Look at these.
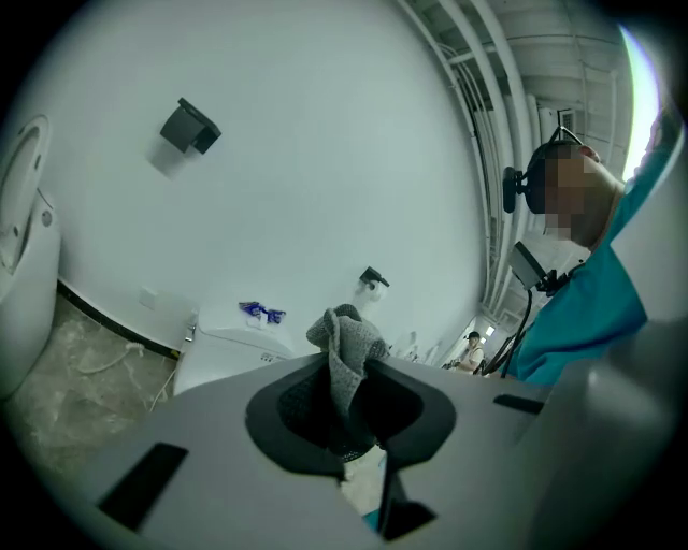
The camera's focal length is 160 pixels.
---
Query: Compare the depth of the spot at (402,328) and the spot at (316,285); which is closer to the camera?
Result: spot at (316,285)
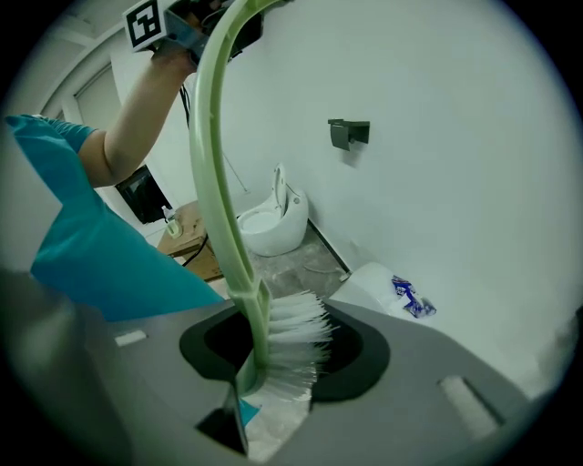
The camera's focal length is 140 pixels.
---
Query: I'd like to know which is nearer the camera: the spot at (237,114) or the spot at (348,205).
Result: spot at (348,205)
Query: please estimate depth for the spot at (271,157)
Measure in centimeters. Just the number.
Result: 146.1
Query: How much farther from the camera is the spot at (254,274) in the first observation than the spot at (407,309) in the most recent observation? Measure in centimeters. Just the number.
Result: 36.2
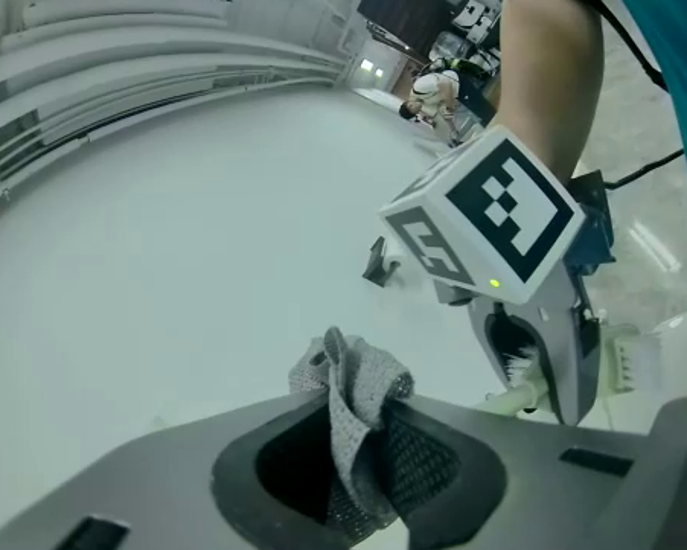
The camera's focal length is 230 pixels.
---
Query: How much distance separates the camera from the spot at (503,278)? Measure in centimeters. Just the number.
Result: 8.2
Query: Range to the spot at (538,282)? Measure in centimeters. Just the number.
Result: 8.0
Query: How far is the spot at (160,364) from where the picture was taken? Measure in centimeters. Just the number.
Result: 43.2
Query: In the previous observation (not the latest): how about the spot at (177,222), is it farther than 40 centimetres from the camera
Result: Yes
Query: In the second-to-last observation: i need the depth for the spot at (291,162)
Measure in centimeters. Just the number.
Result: 141.0
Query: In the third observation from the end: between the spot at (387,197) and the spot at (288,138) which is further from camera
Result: spot at (387,197)
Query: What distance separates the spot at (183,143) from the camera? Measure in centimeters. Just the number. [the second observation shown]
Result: 105.7
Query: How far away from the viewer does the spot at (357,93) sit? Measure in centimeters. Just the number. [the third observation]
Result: 382.5
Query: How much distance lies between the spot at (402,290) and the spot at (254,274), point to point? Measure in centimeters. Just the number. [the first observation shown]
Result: 113.1
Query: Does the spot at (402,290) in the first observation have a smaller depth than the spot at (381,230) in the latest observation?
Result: No
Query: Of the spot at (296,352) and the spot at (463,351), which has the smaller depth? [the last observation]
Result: spot at (296,352)
